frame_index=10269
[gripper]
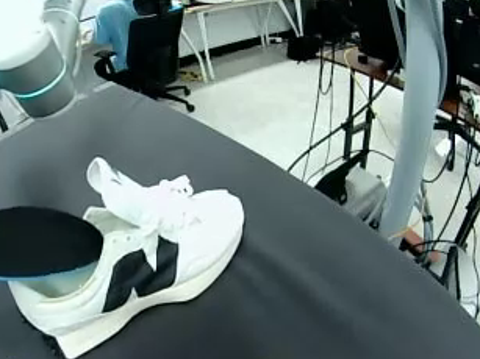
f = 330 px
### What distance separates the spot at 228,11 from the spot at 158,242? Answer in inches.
157.7 in

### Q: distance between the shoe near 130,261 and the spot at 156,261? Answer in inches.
1.2 in

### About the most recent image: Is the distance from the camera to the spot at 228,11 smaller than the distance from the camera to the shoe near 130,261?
no

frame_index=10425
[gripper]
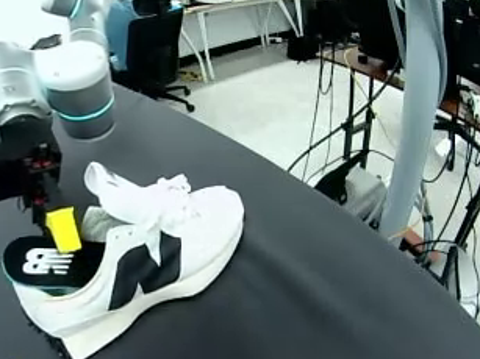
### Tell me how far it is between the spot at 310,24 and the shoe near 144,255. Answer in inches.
168.9 in

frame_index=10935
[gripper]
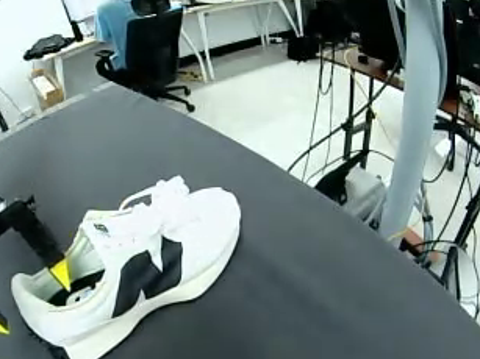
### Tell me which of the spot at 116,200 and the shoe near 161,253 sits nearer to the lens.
the shoe near 161,253

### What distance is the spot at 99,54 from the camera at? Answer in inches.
94.3 in

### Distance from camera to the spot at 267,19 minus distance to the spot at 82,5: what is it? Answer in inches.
61.9 in

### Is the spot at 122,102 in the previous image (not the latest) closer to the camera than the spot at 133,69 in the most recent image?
yes

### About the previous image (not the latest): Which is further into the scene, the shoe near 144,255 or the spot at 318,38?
the spot at 318,38

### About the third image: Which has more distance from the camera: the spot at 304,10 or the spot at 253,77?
the spot at 304,10

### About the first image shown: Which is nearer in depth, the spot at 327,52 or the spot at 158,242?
the spot at 158,242

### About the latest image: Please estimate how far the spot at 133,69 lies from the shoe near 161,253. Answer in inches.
89.7 in

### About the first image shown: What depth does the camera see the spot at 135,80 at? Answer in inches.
93.0 in

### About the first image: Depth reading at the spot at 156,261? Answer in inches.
13.0 in

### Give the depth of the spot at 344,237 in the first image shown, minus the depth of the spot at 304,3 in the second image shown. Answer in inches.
-139.0 in

